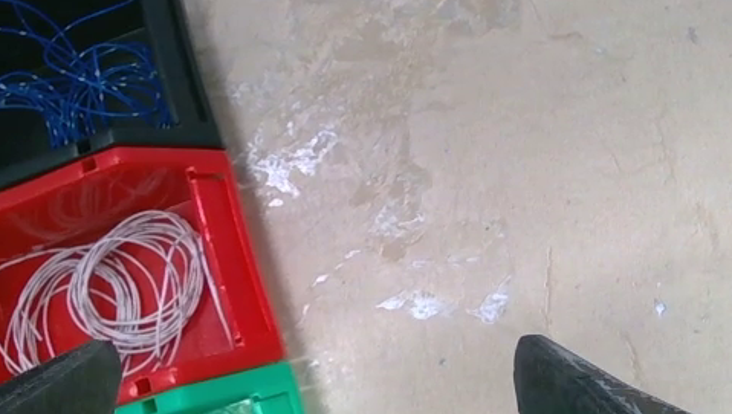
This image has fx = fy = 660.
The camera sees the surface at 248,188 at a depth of 15.4 in.
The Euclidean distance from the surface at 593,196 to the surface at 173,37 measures 10.2 in.
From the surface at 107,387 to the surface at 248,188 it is 10.3 in.
